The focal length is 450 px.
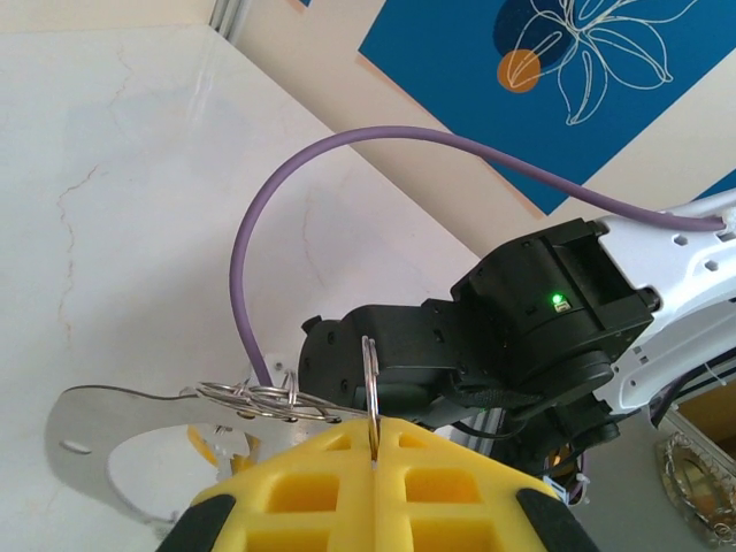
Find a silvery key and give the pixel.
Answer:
(101,423)

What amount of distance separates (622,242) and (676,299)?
0.124 ft

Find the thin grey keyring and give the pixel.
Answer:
[370,385]

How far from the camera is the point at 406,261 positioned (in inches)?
26.64

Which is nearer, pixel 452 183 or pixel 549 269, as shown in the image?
pixel 549 269

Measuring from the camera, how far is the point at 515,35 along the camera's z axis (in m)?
0.647

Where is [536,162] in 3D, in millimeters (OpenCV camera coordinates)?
(266, -178, 714)

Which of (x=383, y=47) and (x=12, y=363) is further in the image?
(x=383, y=47)

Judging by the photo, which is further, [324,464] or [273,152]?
[273,152]

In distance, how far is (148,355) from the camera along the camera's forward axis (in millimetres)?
389

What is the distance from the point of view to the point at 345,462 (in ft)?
0.241

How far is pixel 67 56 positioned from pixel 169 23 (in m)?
0.221

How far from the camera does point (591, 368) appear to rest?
21.5 cm

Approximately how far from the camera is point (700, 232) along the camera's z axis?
0.238 m

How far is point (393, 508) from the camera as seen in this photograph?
61 mm

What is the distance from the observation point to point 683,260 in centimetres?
22.8

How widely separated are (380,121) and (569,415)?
0.555 metres

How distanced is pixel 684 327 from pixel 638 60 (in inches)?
15.94

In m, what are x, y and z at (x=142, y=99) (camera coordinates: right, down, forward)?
(-0.296, -0.230, 0.585)
